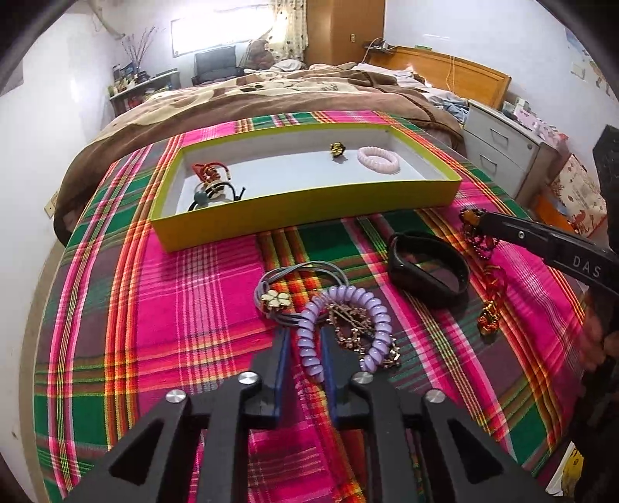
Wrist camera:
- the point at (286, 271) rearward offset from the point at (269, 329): 2.3 cm.
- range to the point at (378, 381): 7.3 cm.
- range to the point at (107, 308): 13.2 cm.
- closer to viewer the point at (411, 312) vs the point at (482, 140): The point at (411, 312).
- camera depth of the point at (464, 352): 11.9 cm.
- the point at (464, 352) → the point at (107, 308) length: 25.2 cm.
